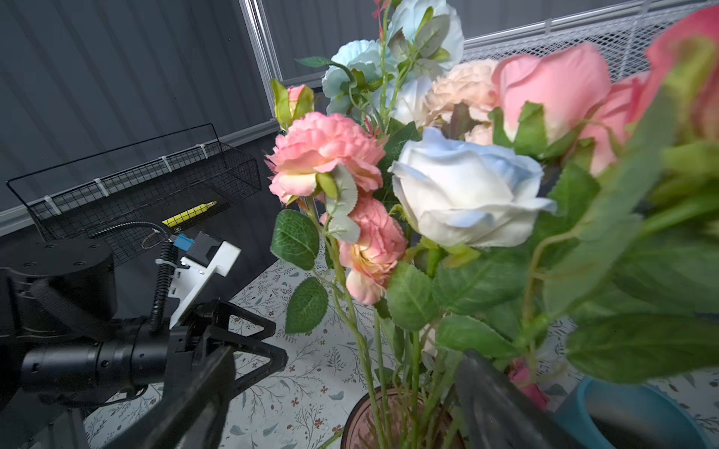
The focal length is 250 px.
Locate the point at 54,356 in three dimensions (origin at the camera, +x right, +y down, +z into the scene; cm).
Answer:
(-22.9, 10.0, 19.6)

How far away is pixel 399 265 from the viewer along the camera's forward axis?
0.534ft

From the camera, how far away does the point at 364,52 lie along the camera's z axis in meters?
0.223

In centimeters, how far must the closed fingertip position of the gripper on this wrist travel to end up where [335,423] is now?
42.0

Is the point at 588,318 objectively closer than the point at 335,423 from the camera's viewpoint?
Yes

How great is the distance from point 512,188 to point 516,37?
1.424 ft

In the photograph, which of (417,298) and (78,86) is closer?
(417,298)

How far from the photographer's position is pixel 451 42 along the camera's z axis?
8.92 inches

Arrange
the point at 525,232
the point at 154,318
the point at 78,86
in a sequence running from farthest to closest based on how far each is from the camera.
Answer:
the point at 78,86
the point at 154,318
the point at 525,232

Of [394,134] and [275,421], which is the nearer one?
[394,134]

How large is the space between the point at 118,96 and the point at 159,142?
0.107 meters

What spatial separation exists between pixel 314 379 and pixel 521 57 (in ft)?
1.761

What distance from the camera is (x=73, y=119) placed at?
1.605 feet

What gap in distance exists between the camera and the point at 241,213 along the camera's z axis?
2.631 ft

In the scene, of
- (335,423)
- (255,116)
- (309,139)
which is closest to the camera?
(309,139)

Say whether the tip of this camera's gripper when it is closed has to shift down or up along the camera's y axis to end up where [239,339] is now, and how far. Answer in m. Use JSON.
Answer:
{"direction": "down", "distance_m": 0.052}

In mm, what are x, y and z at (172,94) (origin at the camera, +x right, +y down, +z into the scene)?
(-429, -287, 616)

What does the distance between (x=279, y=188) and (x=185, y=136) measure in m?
0.650

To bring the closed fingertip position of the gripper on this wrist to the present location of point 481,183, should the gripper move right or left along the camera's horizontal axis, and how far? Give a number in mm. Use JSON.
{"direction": "right", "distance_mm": 59}

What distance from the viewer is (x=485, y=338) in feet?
0.455

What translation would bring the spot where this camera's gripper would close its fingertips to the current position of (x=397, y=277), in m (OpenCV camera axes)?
(0.031, -0.017, 0.066)

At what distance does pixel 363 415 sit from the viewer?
22.7 cm

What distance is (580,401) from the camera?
0.204m

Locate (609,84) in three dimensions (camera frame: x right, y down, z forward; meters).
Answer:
(0.125, -0.061, 0.121)

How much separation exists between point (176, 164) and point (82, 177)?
0.548ft

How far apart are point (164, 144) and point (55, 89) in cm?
18.3

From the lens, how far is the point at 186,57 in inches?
24.78
